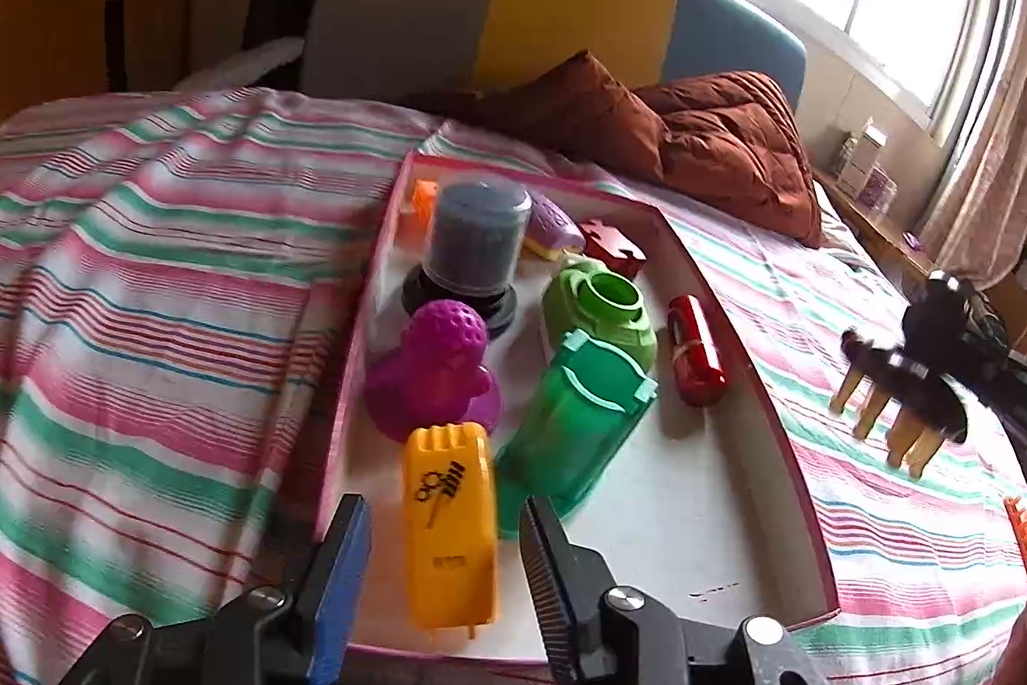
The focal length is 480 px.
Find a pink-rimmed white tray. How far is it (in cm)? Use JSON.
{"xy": [689, 520], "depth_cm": 17.3}
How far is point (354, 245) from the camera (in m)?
0.266
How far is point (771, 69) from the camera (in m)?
0.719
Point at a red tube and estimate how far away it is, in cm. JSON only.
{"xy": [696, 348], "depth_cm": 21.5}
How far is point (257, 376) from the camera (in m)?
0.192
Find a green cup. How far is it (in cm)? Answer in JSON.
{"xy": [576, 430], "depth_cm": 13.9}
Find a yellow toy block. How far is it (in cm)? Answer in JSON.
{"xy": [450, 531], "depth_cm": 12.3}
